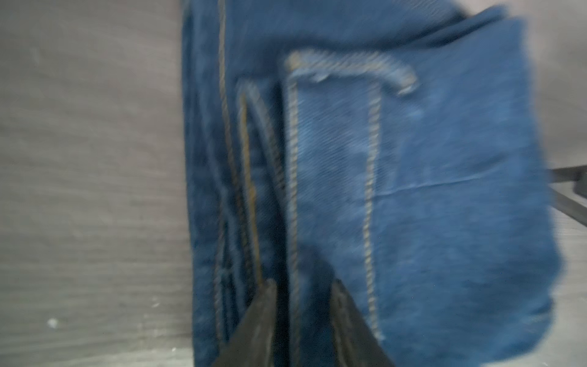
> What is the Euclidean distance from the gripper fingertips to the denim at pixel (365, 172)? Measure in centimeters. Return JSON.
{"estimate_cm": 6.2}
